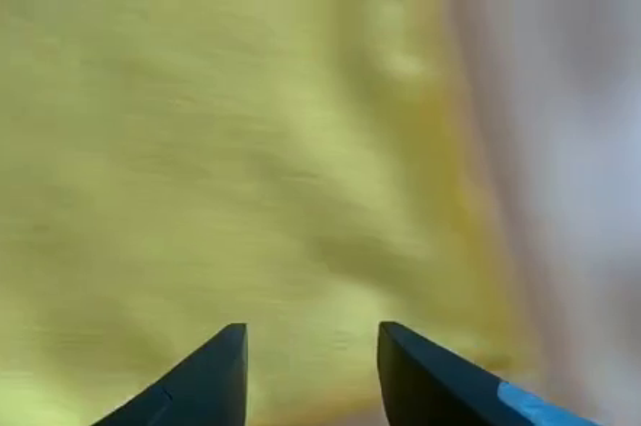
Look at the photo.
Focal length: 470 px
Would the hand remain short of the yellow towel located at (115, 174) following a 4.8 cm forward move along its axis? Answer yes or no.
no
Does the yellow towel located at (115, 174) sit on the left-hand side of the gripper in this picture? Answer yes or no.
yes
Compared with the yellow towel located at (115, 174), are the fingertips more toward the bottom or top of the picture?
bottom
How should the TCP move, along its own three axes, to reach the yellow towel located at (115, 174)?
left 5.5 cm; up 3.3 cm; forward 3.7 cm
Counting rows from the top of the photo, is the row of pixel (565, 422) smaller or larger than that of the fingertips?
larger
